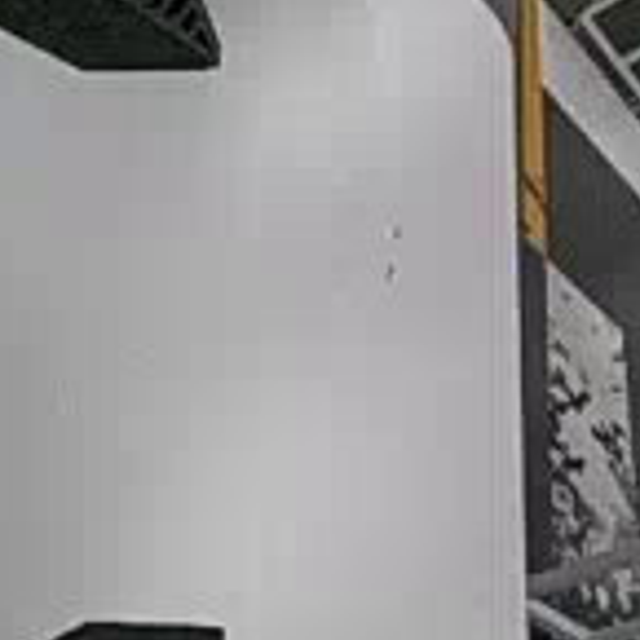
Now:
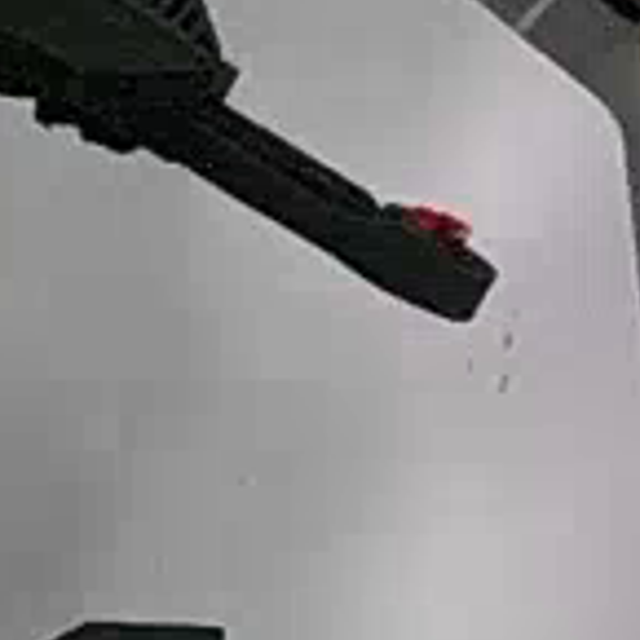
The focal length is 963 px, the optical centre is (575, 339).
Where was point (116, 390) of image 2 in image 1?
[37, 221]
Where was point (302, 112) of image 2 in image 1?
out of view
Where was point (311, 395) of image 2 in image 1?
[217, 255]
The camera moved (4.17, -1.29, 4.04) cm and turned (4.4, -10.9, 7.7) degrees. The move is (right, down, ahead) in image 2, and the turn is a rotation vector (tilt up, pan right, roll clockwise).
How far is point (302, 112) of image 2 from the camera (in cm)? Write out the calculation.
Same point in image 1: out of view, so can't triangulate
Estimated depth ≈ 58.9 cm
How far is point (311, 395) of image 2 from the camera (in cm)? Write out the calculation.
Same point in image 1: (217, 255)
Lens distortion: small
Corrected for the turn = (217, 255) rotated by (-4.4, 10.9, -7.7) degrees = (411, 366)
Parallax in x = 411 - 311 = 100 px
Pixels from centre = 411 - 575 = -164 px
Depth = (focal length * move right - pixels from centre * move ahead) / parallax = (963 * 4.17 - (-164) * 4.04) / 100 = (4015.71 - (-662.56)) / 100 = 4678.27 / 100 = 46.8 cm
